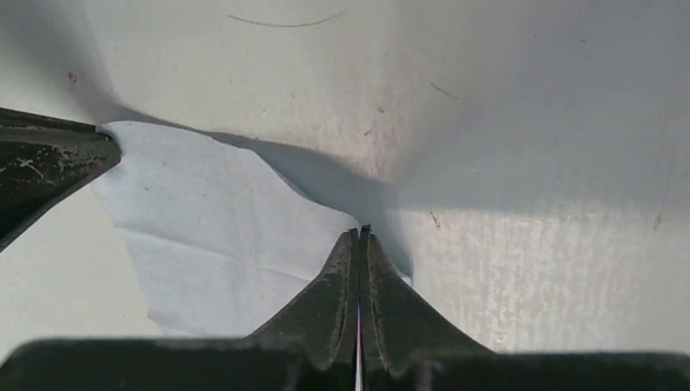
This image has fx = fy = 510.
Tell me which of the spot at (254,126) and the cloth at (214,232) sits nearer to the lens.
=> The spot at (254,126).
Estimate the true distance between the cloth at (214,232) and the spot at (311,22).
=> 99mm.
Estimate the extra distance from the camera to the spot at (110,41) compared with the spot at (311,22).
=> 36mm.
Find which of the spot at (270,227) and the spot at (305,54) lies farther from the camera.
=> The spot at (270,227).
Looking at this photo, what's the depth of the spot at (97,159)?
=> 188mm.
